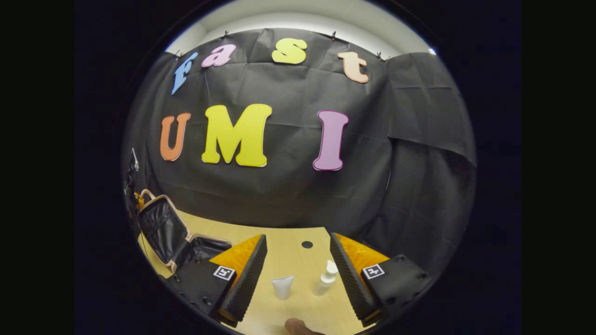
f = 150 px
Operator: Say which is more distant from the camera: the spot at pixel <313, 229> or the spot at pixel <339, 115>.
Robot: the spot at pixel <313, 229>
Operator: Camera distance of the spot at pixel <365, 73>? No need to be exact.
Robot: 65 centimeters
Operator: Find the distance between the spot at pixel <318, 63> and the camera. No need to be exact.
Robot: 61 centimeters
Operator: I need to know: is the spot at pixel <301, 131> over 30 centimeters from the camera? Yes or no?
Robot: yes
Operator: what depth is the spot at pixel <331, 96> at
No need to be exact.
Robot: 65 centimeters
